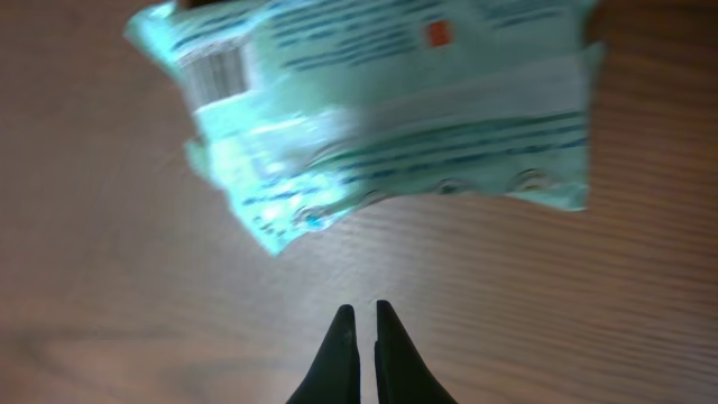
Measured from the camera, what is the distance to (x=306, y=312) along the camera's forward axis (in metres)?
0.170

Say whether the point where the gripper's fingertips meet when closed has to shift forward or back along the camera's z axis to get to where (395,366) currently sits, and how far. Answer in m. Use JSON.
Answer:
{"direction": "back", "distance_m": 0.033}

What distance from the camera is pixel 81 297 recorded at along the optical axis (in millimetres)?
182

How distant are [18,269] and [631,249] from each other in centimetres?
27.4

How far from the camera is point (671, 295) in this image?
0.477 ft

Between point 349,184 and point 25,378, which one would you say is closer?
point 349,184

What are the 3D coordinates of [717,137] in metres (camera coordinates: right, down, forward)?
(0.116, -0.020, 0.116)

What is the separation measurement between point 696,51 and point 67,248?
250 millimetres

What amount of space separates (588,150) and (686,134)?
29 millimetres

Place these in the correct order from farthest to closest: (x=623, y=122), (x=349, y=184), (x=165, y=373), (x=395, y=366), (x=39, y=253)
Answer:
(x=165, y=373) → (x=39, y=253) → (x=623, y=122) → (x=349, y=184) → (x=395, y=366)

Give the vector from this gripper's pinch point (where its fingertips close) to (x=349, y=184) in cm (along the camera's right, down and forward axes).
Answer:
(-0.1, -3.9, 0.1)

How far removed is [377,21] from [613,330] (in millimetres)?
163

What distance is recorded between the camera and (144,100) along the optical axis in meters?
0.130

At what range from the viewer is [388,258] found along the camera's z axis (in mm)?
151

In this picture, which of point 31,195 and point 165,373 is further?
point 165,373

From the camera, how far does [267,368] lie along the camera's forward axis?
0.192 m

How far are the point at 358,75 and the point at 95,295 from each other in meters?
0.179

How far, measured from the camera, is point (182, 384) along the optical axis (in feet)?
0.676

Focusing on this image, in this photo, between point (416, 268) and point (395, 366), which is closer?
point (395, 366)

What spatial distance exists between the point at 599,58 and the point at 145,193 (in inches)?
6.69

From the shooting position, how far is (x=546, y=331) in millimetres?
160

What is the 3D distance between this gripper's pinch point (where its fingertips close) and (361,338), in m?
0.086

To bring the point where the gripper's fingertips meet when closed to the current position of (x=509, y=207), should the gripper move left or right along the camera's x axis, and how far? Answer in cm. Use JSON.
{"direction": "right", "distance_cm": 5.7}

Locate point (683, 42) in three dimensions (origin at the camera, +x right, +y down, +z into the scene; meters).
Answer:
(0.096, -0.046, 0.105)

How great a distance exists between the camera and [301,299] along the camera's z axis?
16.6 cm

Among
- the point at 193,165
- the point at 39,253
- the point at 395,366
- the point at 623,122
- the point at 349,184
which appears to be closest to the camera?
the point at 395,366

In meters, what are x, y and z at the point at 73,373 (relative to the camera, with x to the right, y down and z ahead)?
(-0.166, 0.102, 0.212)
